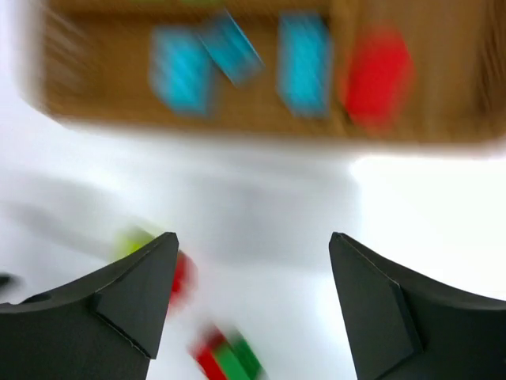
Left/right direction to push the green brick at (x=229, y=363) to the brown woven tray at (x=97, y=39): left.
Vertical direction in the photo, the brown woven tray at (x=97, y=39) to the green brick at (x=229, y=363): down.
